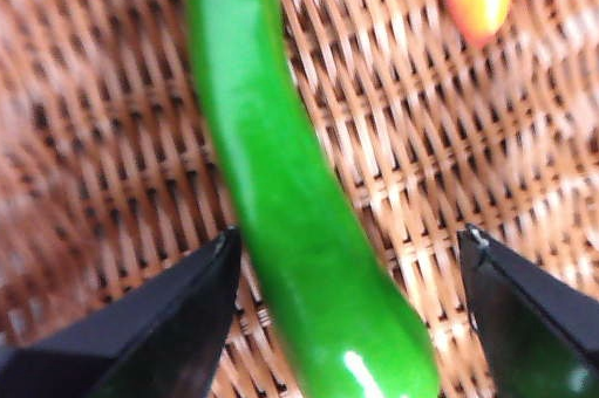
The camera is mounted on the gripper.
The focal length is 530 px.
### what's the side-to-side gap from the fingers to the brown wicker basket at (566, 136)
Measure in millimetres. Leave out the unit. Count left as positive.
-62

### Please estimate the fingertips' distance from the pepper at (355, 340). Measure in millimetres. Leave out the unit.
26

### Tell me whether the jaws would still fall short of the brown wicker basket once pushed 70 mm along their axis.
No

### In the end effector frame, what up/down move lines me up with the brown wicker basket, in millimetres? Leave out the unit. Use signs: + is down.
-17

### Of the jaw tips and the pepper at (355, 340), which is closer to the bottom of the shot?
The pepper at (355, 340)

